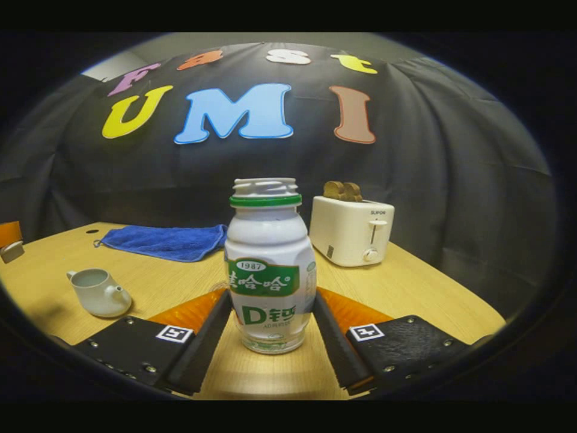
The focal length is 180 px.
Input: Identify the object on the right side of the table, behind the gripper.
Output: It is a white toaster with slices of bread sticking out of the top.
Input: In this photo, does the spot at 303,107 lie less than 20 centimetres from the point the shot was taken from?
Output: no
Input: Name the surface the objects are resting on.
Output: A light wooden table
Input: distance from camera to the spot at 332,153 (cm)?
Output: ~48.5 centimetres
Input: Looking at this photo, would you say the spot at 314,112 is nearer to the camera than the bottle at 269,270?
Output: no
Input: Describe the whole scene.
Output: A gripper with black and orange fingers holds a white and green bottle over a light wooden table. A small pale pitcher, a blue cloth and a white toaster with bread in it are also on the table. Behind them hangs a dark curtain with colorful letters on it.
